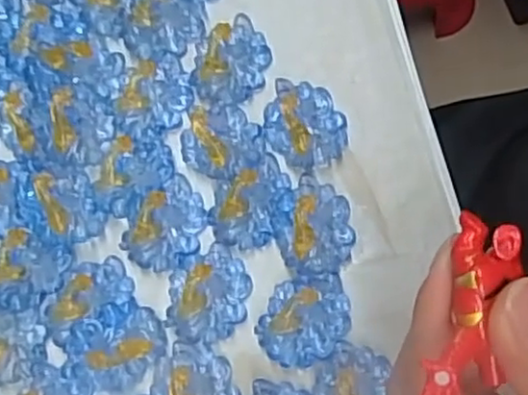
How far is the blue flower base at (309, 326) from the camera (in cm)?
24.9
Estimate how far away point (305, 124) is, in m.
0.26
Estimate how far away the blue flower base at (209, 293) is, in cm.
25.0
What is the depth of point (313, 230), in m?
0.25
